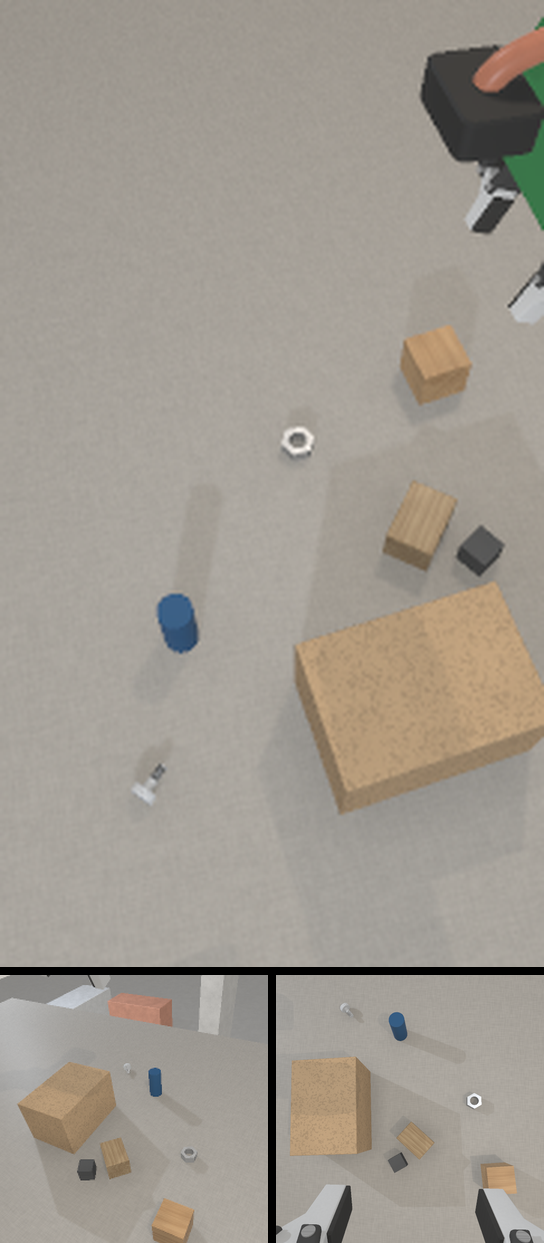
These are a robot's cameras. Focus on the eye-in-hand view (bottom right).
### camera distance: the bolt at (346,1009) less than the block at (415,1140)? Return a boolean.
false

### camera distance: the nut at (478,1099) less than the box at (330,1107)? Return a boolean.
false

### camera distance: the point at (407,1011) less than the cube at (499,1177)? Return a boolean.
false

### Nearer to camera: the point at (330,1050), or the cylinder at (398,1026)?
cylinder at (398,1026)

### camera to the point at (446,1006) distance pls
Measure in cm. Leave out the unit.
46.0

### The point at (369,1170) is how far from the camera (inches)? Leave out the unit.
17.3

